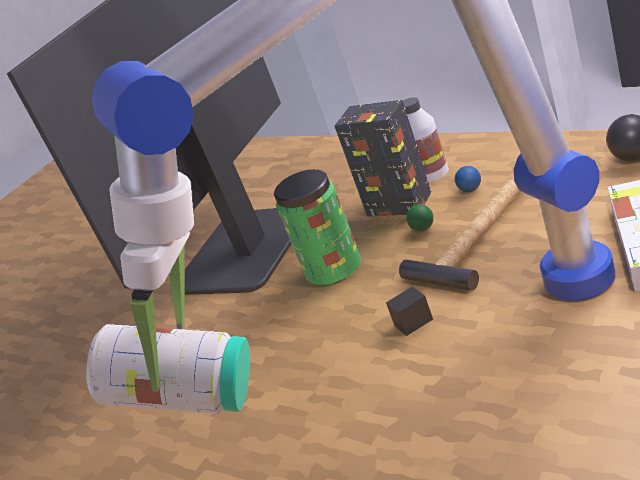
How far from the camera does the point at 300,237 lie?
1238mm

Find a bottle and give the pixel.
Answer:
(426, 140)

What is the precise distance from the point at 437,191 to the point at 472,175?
0.08m

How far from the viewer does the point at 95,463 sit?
1.12m

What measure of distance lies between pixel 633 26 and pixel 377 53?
1455mm

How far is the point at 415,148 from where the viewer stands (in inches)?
53.35

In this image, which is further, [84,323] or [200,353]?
[84,323]

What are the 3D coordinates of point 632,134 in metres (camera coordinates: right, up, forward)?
(0.433, 0.146, 1.243)

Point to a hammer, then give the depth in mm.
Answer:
(461,247), 1210 mm

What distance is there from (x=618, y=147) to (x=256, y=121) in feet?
1.90

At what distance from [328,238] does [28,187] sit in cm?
103.3

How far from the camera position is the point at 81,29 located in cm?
114.0

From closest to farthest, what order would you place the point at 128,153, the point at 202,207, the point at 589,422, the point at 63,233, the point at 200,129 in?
1. the point at 128,153
2. the point at 589,422
3. the point at 200,129
4. the point at 202,207
5. the point at 63,233

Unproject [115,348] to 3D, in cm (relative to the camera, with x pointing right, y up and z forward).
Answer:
(-19.4, -10.3, 85.0)

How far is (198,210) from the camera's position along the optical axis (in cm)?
162.7

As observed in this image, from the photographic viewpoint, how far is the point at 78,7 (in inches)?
197.68

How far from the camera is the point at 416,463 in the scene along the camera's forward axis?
0.94m

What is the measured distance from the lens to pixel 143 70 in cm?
72.4

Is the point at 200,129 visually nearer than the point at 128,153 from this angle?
No
